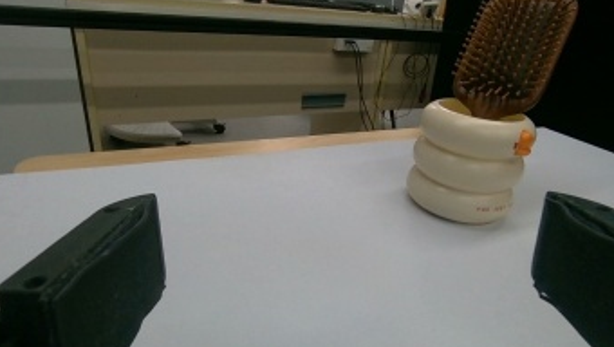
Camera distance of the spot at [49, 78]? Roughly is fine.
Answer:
~47 in.
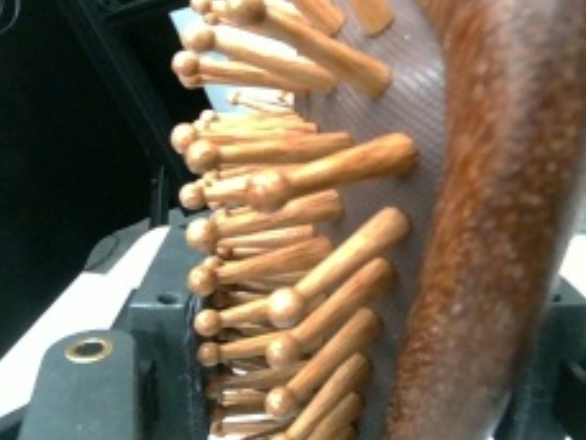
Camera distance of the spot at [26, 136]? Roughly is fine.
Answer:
~52 in.
